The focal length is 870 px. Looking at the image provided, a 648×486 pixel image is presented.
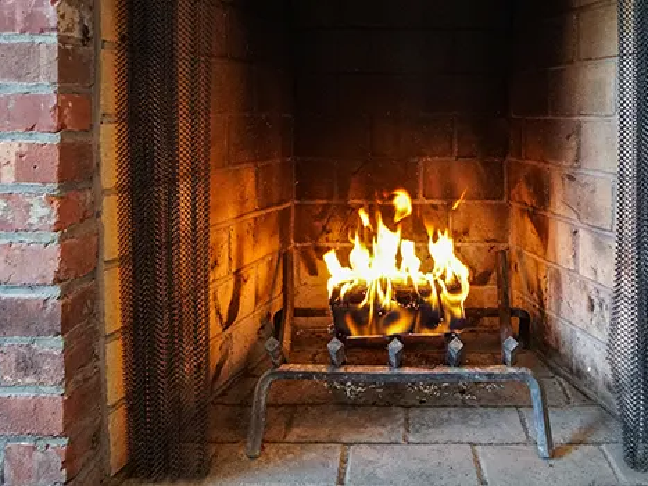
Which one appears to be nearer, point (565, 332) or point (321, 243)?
point (565, 332)

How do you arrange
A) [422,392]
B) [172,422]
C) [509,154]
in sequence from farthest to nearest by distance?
[509,154], [422,392], [172,422]

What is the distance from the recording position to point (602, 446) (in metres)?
1.92

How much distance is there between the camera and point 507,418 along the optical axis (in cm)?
210

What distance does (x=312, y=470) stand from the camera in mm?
1861

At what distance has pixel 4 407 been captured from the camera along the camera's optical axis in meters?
1.66

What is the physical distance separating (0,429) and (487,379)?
102 centimetres

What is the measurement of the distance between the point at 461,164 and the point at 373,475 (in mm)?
1329

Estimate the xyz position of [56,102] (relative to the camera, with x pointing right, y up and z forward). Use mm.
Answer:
(-468, 248, 1592)

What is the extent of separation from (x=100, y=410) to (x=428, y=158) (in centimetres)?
146

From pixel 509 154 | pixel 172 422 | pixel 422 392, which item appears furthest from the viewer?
pixel 509 154

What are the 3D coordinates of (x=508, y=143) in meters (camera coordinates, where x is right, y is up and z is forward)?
(0.61, 0.33, 2.84)

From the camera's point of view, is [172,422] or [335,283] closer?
[172,422]

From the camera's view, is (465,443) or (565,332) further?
(565,332)

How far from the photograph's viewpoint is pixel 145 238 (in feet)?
5.91

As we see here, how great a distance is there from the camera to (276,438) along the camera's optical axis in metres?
2.04

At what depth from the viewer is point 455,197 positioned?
2.88 m

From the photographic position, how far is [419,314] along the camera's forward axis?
2372mm

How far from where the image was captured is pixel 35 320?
1636mm

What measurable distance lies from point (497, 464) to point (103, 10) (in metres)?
1.22

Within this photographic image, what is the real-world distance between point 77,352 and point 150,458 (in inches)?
12.0

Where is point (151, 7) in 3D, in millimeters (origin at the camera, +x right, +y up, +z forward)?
(-335, 462, 1753)

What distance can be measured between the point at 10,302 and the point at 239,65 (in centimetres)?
105
